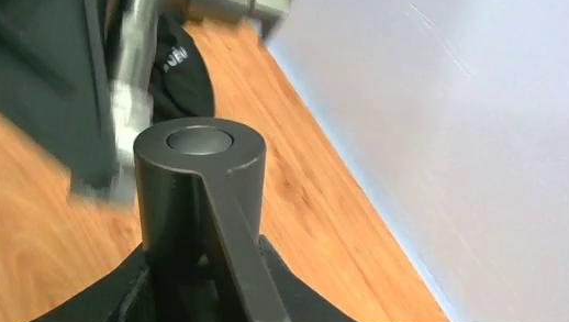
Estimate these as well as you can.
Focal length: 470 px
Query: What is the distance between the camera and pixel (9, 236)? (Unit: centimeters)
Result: 43.1
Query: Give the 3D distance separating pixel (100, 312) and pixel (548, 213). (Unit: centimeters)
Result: 69.0
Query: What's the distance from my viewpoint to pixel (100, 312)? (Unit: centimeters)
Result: 8.0
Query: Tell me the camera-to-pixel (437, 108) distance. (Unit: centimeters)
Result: 72.5
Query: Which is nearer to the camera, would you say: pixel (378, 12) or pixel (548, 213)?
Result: pixel (548, 213)
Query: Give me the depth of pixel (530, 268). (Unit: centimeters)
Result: 68.2
